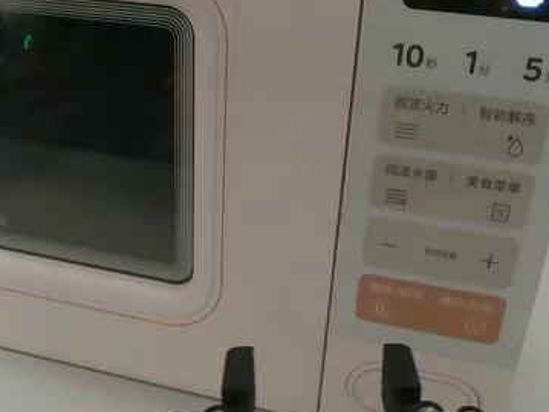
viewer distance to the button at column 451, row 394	25.9 centimetres
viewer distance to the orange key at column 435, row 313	24.5 centimetres
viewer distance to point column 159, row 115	24.5 centimetres
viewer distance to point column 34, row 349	31.9 centimetres
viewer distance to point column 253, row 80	22.4 centimetres
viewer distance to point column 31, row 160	27.4 centimetres
